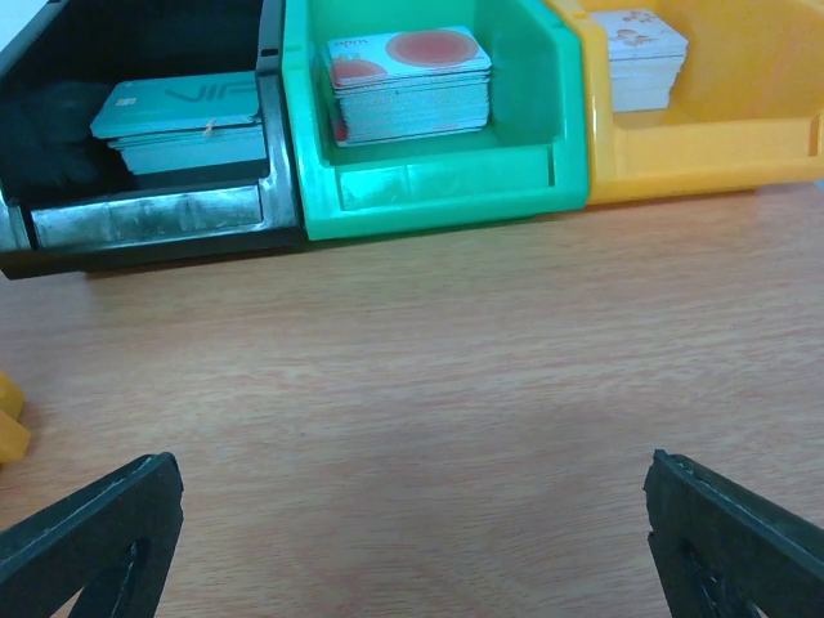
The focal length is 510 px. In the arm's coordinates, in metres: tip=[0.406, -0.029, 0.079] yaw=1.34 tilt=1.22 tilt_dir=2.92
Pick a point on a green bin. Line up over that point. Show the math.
Green bin: pixel (438, 193)
Going straight down, the gripper lands at: (418, 587)
Offset right in the image ≈ 0.011 m
Offset up in the image ≈ 0.140 m
Image right, in the arm's axes = (cos(yaw), sin(yaw)) = (cos(1.34), sin(1.34)) = (0.229, 0.973)
Image up, in the arm's axes = (-sin(yaw), cos(yaw)) = (-0.973, 0.229)
Move = offset right · image right + offset up · image up = 0.011 · (0.229, 0.973) + 0.140 · (-0.973, 0.229) = (-0.134, 0.043) m
New position = tip + move = (0.406, -0.029) + (-0.134, 0.043) = (0.272, 0.014) m
Length of the move = √((-0.134)² + 0.043²) = 0.141 m
Lined up before moving (within 0.02 m)? 0.141 ≥ 0.02, so no
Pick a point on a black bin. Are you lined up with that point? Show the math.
Black bin: pixel (155, 222)
Going straight down, the gripper lands at: (418, 587)
Offset right in the image ≈ -0.105 m
Offset up in the image ≈ 0.125 m
Image right, in the arm's axes = (cos(yaw), sin(yaw)) = (cos(1.34), sin(1.34)) = (0.229, 0.973)
Image up, in the arm's axes = (-sin(yaw), cos(yaw)) = (-0.973, 0.229)
Move = offset right · image right + offset up · image up = -0.105 · (0.229, 0.973) + 0.125 · (-0.973, 0.229) = (-0.146, -0.074) m
New position = tip + move = (0.406, -0.029) + (-0.146, -0.074) = (0.260, -0.103) m
Length of the move = √((-0.146)² + (-0.074)²) = 0.164 m
Lined up (within 0.02 m)? 0.164 ≥ 0.02, so no
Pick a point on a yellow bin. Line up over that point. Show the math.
Yellow bin: pixel (721, 148)
Going straight down, the gripper lands at: (418, 587)
Offset right in the image ≈ 0.136 m
Offset up in the image ≈ 0.160 m
Image right, in the arm's axes = (cos(yaw), sin(yaw)) = (cos(1.34), sin(1.34)) = (0.229, 0.973)
Image up, in the arm's axes = (-sin(yaw), cos(yaw)) = (-0.973, 0.229)
Move = offset right · image right + offset up · image up = 0.136 · (0.229, 0.973) + 0.160 · (-0.973, 0.229) = (-0.125, 0.169) m
New position = tip + move = (0.406, -0.029) + (-0.125, 0.169) = (0.281, 0.140) m
Length of the move = √((-0.125)² + 0.169²) = 0.210 m
Lined up before moving (within 0.02 m)? 0.210 ≥ 0.02, so no
